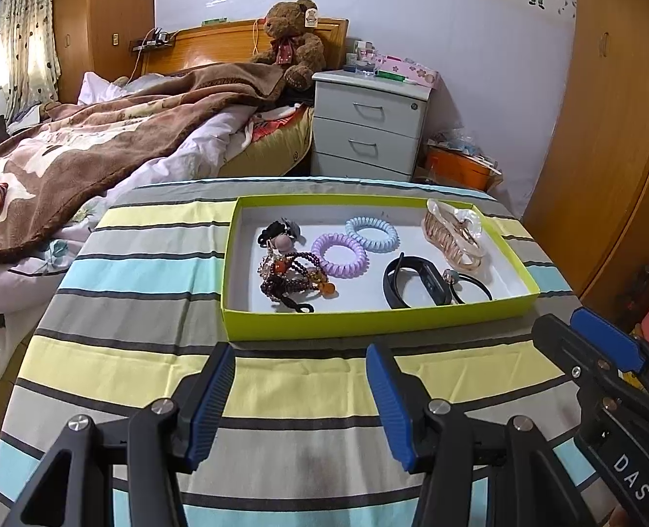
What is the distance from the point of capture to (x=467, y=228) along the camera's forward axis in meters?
0.298

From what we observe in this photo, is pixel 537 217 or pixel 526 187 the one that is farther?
pixel 526 187

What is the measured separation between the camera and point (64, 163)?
495 millimetres

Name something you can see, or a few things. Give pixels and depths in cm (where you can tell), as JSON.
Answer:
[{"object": "lime-green tray", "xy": [353, 323], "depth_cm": 20.4}, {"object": "black band", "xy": [416, 283]}, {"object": "brown blanket", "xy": [60, 165], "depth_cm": 48.9}, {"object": "grey nightstand", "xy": [370, 126], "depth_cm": 96.0}, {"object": "purple coil hair tie", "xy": [339, 256]}, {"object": "striped table", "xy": [148, 277], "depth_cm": 23.9}]

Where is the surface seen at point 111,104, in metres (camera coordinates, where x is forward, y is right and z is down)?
(0.968, -0.950, -0.745)

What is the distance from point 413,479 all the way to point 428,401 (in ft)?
0.360

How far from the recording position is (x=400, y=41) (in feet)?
3.562

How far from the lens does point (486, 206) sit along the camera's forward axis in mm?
415

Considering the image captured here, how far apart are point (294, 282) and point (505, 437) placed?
0.623 ft

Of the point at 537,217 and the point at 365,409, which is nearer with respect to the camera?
the point at 365,409

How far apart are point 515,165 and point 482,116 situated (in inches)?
11.45

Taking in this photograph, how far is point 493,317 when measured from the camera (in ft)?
0.775

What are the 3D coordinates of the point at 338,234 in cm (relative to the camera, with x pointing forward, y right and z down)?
(29.4, 1.4, -2.8)

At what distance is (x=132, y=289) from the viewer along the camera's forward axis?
226mm

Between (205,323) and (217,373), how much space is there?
13.0 cm

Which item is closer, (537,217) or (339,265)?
(339,265)

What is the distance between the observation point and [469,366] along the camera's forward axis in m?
0.206

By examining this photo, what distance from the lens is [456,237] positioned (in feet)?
0.896
